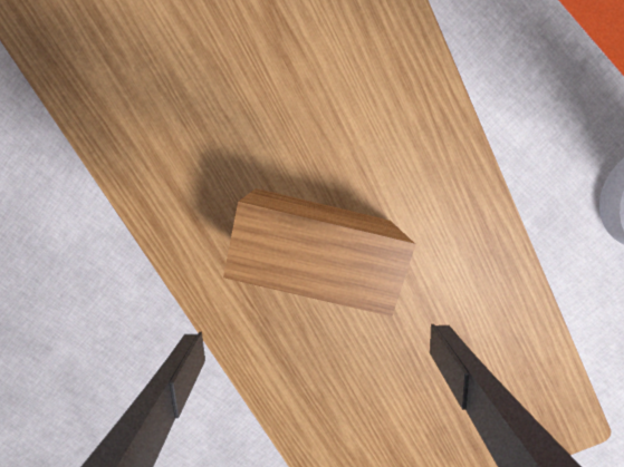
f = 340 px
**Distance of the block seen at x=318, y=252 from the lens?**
21.9 cm

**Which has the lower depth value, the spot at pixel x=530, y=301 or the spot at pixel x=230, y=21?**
the spot at pixel x=230, y=21

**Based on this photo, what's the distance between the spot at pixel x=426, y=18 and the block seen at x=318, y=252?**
19.2 cm

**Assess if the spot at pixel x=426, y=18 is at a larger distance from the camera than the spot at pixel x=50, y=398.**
no

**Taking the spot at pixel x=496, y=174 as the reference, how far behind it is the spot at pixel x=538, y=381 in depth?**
4.9 cm

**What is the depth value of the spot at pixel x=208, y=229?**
28.7 cm

